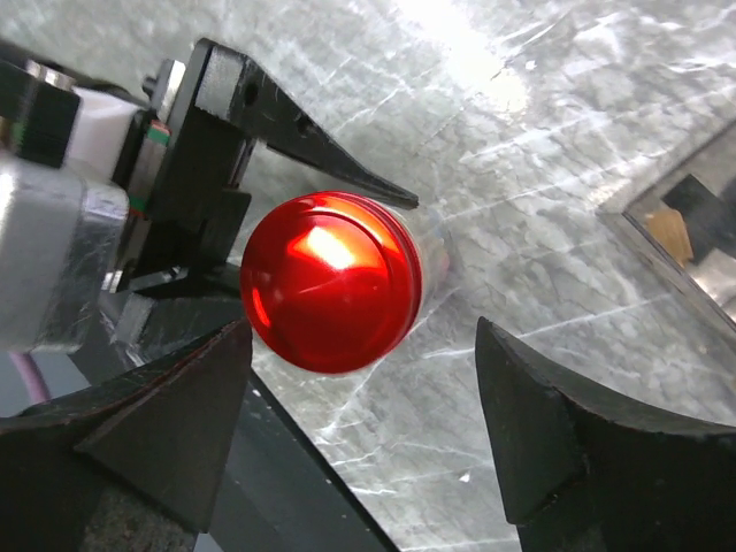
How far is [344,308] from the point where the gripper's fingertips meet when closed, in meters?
0.009

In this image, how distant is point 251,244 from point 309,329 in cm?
3.6

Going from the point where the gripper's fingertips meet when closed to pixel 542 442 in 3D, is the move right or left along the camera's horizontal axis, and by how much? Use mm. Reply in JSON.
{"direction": "right", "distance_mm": 37}

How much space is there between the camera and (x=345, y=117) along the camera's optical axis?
26.8cm

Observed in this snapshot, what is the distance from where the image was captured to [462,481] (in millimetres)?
286

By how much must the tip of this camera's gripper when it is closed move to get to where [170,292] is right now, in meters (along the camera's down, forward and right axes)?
(-0.011, 0.019, -0.072)

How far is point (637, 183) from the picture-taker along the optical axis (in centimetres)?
23.2

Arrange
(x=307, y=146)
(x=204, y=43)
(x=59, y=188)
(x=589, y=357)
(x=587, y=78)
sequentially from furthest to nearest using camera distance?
(x=589, y=357) > (x=587, y=78) > (x=307, y=146) > (x=204, y=43) > (x=59, y=188)

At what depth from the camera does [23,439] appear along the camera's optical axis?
0.055m

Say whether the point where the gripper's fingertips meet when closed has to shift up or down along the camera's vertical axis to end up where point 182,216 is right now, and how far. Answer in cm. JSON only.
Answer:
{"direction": "up", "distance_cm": 4.0}

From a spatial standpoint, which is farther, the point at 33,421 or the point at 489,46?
the point at 489,46

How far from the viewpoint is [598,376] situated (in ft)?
0.831

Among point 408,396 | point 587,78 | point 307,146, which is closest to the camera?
point 307,146

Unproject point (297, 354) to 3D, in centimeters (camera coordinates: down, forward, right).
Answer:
(2.8, 15.7, -2.8)

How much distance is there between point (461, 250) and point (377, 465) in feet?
0.506

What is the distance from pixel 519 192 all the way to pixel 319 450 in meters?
0.213

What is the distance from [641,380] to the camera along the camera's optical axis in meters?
0.248

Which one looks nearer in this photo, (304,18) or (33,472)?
(33,472)

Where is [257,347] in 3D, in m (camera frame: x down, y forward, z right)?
(0.051, 0.312, -0.082)

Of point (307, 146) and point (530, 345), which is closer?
point (307, 146)

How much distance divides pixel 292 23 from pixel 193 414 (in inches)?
9.65

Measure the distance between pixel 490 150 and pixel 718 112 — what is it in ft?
0.357

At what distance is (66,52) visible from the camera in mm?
315

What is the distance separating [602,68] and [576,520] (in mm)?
228

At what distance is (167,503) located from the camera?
3.56 inches

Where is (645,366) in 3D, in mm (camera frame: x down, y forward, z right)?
(51, 246, 147)

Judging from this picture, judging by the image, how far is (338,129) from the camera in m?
0.271
